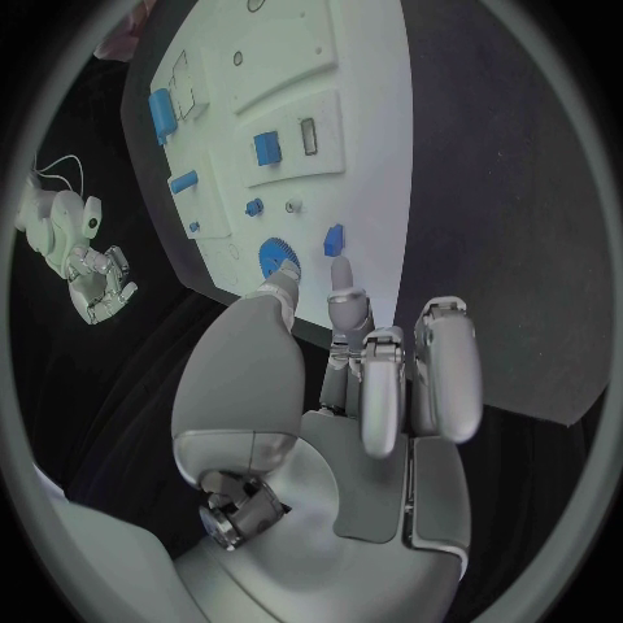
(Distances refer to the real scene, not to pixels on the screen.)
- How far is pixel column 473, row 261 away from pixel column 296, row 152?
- Approx. 170 mm.
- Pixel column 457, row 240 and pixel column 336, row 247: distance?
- Approx. 107 mm.
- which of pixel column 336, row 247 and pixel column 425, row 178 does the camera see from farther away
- Pixel column 336, row 247.
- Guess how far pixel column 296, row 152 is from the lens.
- Approx. 126 mm.
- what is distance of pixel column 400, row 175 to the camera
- Approx. 109 mm.
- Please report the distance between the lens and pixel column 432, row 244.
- Approx. 129 mm.
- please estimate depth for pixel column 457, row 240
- Approx. 115 mm.
